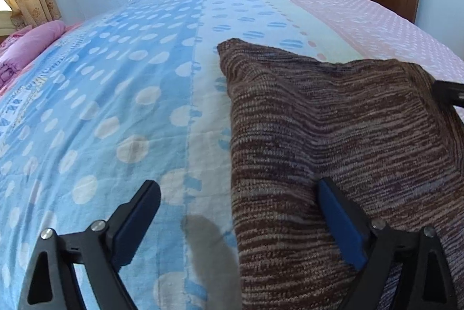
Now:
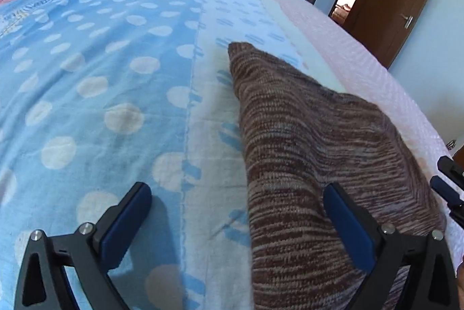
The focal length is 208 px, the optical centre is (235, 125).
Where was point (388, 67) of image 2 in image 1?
[413, 17]
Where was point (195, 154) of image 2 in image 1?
[196, 167]
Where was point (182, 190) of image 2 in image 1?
[184, 202]
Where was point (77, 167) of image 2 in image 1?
[100, 198]
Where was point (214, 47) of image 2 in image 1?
[211, 57]
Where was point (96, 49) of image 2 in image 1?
[107, 93]
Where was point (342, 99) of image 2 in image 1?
[350, 70]
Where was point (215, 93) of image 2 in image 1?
[214, 102]
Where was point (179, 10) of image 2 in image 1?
[177, 31]
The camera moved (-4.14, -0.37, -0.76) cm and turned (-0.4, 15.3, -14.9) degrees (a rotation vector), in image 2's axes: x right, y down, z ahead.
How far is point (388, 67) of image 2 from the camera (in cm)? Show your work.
Match in image 1: (413, 17)
Lens distortion: too large to triangulate
Estimated depth ≈ 162.5 cm
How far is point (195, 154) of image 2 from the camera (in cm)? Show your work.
Match in image 1: (196, 167)
Lens distortion: small
Without the rotation = (196, 167) rotated by (0.4, -15.3, 14.9) degrees = (124, 149)
Disparity in x = 124 - 195 = -71 px
Pixels from centre = 124 - 235 = -111 px
Depth = (focal length · move right - pixels from centre · move ahead) / disparity = (208 · (-4.14) - (-111) · (-0.76)) / (-71) = (-861.12 - 84.36) / (-71) = -945.48 / (-71) = 13.3 cm
